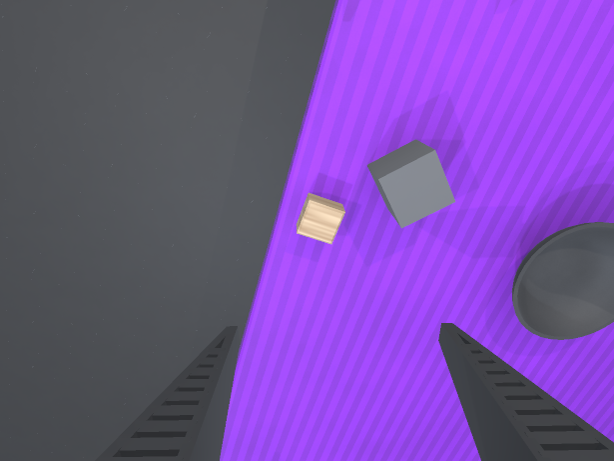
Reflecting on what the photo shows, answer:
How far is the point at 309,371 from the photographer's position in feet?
1.012

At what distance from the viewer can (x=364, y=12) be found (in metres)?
0.206

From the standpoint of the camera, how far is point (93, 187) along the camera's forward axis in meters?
0.857

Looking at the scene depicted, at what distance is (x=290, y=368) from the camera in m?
0.306

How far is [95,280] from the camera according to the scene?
953 millimetres

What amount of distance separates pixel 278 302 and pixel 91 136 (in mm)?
744

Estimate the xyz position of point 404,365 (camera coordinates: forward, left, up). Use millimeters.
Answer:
(310, -82, -113)

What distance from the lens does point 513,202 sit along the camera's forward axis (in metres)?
0.256

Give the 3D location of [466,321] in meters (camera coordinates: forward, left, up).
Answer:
(0.295, -0.128, -0.073)

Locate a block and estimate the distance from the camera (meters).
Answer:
(319, 218), 0.235 meters

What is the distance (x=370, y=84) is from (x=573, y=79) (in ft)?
0.411

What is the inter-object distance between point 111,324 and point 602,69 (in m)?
1.117

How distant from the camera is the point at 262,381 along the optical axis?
1.019 ft

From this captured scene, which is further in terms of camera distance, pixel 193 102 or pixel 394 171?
pixel 193 102

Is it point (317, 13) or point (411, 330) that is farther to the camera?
point (317, 13)

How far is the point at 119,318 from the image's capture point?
1001 millimetres

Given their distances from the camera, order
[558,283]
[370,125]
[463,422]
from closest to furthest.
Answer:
[370,125], [558,283], [463,422]

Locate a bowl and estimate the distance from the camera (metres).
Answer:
(574, 281), 0.279 metres

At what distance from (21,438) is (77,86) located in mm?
1107
